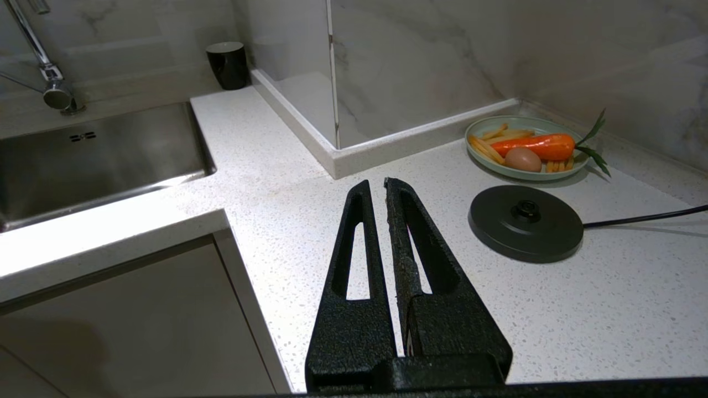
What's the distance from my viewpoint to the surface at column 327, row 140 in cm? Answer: 60.1 cm
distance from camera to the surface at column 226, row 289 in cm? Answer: 65.7 cm
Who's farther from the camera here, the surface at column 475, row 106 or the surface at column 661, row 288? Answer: The surface at column 475, row 106
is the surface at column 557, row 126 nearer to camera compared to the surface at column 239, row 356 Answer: Yes
